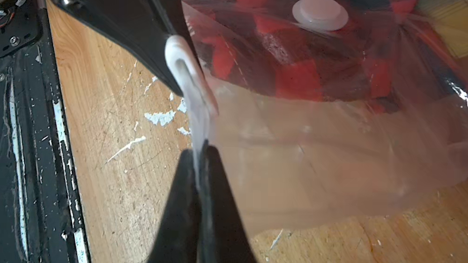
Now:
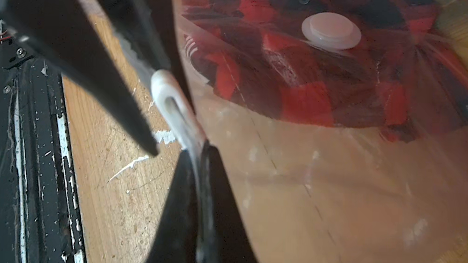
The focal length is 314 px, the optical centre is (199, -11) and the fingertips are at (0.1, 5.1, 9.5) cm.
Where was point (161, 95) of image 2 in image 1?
[173, 57]
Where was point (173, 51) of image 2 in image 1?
[181, 25]
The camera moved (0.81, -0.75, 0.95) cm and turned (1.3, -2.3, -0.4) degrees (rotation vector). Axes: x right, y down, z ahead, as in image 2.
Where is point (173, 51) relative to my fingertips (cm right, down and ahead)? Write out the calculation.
Match in image 1: (181, 25)
Lens distortion: small
Without the rotation = (181, 25) rotated by (-1.3, 2.3, 0.4) degrees = (193, 32)
Parallax in x = 193 - 173 = 20 px
Pixels from centre = 193 - 199 = -6 px
Depth = (focal length * move right - pixels from centre * move ahead) / parallax = (314 * 0.81 - (-6) * 0.95) / 20 = (254.34 - (-5.7)) / 20 = 260.04 / 20 = 13.0 cm
Right of the camera ~ -1.1 cm
Down from the camera ~ 2.4 cm
From the fingertips = (right, down, depth) - fingertips = (-1.1, 2.4, 13.0) - (0.1, 5.1, 9.5) = (-1.2, -2.7, 3.5) cm
Would closing now pinch that exact spot? no
